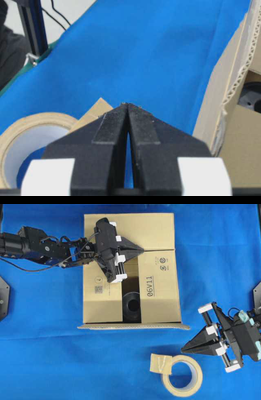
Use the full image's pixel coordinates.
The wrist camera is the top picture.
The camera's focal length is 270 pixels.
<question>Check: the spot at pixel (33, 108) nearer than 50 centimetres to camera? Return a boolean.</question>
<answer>True</answer>
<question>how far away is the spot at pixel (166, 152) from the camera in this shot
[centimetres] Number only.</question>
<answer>9.0</answer>
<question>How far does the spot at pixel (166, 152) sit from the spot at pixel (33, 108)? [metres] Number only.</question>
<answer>0.238</answer>
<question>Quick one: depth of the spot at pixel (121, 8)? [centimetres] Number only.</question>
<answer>41.0</answer>
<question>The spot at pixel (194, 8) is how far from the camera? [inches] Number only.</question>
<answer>17.0</answer>
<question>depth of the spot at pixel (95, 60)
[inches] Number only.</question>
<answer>13.6</answer>
